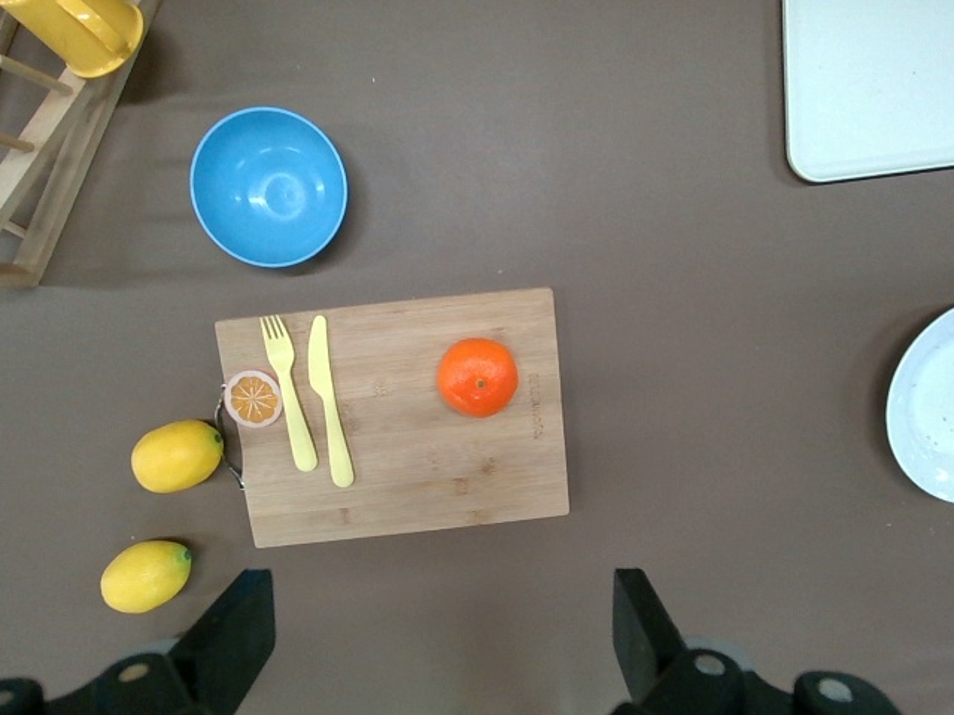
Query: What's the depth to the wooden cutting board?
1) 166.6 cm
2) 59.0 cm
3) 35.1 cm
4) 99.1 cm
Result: 2
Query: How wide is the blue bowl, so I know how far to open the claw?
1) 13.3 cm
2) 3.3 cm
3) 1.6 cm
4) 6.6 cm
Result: 1
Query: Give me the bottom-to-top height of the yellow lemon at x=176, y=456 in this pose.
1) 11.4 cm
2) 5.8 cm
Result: 2
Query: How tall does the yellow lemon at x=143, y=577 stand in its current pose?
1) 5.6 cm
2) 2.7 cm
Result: 1
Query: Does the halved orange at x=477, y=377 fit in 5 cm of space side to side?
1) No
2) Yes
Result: 1
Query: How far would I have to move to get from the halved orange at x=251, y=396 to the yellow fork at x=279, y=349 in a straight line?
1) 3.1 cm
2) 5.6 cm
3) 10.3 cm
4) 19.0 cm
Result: 2
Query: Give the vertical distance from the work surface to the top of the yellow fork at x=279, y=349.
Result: 1.9 cm.
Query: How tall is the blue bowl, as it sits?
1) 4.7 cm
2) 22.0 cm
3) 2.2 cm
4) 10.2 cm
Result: 1
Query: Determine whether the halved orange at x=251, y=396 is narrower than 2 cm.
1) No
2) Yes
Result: 1
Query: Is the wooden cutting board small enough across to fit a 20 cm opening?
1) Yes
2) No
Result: 2
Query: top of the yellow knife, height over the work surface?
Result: 1.6 cm.
